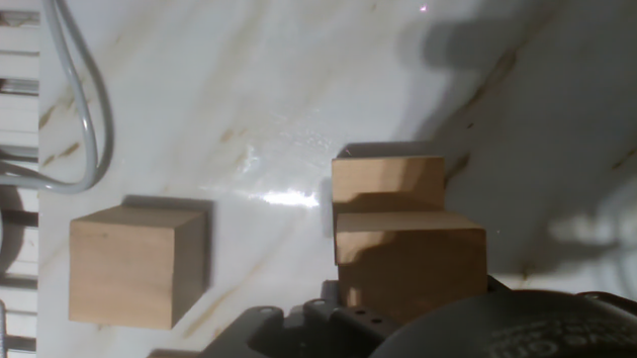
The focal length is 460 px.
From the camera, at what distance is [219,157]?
0.308 m

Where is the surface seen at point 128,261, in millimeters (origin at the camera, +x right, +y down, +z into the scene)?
(-106, 46, 258)

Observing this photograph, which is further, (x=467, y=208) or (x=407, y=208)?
(x=467, y=208)

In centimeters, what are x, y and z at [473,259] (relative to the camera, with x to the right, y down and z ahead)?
(5.8, 3.0, 17.1)

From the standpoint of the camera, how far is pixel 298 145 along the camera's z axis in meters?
0.303

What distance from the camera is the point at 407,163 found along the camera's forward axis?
241mm

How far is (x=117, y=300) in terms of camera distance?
0.261 meters

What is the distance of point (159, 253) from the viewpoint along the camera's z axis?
257mm

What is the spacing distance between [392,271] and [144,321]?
0.160 meters

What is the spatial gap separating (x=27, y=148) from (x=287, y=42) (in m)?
0.193

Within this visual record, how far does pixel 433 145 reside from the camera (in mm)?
296

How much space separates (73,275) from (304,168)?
5.88 inches

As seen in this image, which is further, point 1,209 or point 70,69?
point 1,209

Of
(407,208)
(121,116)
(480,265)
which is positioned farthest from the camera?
(121,116)

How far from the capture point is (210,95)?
304mm

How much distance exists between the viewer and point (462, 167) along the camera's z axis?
296mm

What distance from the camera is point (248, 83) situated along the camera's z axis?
302 millimetres

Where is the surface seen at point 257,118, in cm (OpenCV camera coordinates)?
(-4.0, -4.0, 30.4)

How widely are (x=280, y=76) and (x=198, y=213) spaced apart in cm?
10.5

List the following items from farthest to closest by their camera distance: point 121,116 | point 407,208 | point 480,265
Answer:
point 121,116 > point 407,208 > point 480,265

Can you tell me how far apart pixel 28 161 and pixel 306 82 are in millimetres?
199

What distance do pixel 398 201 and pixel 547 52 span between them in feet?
0.469

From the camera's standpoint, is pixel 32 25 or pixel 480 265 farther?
pixel 32 25
